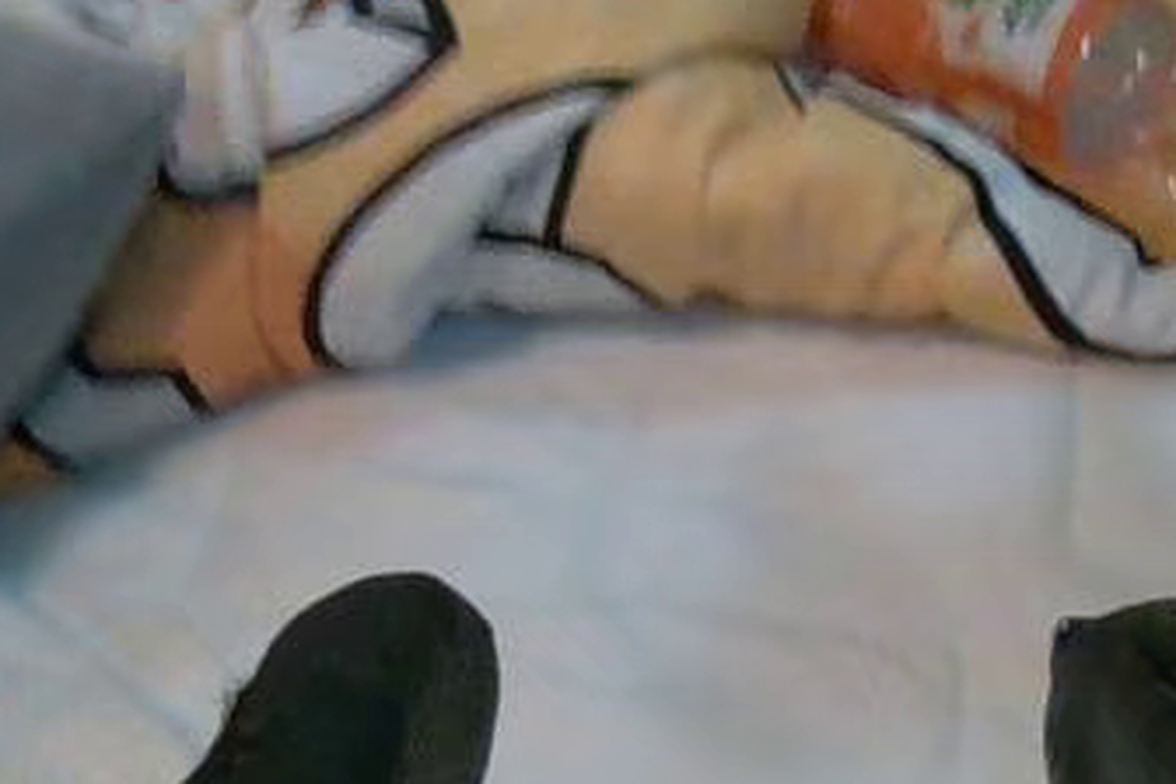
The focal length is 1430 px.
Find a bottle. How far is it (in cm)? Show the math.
Location: (1160, 113)
Edges: (1068, 188), (1174, 11)
Size in the image = √((1174 − 1068)² + (188 − 11)²) = 206 px
Real size ≈ 5.4 cm
Depth = focal length × real size ÷ size in the image = 1430 × 5.4 ÷ 206 = 37.5 cm
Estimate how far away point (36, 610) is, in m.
0.38
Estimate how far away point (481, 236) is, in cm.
37.9
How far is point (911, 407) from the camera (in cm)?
36.8
